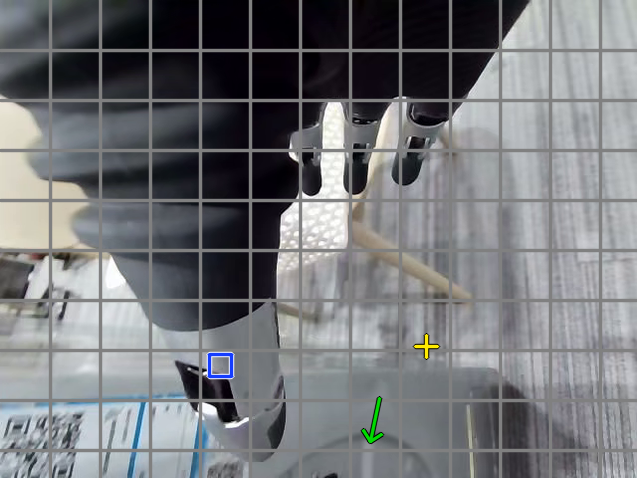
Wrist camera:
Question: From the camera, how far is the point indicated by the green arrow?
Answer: 9.7 inches

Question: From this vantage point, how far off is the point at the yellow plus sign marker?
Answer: 23.6 inches

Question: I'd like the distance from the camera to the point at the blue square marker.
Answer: 2.8 inches

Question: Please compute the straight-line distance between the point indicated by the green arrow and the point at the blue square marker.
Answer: 9.0 inches

